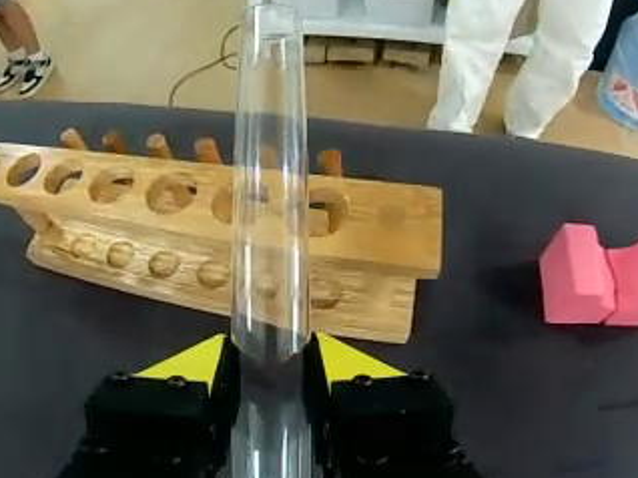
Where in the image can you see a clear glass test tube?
(267,302)

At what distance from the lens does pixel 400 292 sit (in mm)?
209

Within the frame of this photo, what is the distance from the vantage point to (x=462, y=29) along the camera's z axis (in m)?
0.854

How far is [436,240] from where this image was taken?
144 mm

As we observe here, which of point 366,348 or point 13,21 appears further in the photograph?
point 13,21

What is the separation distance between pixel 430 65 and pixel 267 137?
5.088 feet

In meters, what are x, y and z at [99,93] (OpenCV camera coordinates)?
(-0.945, -0.611, 1.575)

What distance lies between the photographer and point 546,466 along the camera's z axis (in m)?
0.170

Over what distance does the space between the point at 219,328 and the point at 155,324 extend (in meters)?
0.038

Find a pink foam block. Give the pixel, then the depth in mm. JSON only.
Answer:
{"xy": [602, 276], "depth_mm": 185}

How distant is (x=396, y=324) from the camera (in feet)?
0.662

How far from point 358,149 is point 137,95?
5.116 ft

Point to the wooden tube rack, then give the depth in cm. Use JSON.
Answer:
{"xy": [205, 235], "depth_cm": 15.2}

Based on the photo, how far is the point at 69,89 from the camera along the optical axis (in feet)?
5.303

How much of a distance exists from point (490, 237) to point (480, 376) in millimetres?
84

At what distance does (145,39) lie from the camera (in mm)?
1757

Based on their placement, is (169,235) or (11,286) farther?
(11,286)

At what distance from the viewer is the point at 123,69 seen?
1648 mm

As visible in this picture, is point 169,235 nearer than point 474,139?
Yes

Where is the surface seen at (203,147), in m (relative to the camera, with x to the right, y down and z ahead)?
(-0.053, -0.042, 0.187)
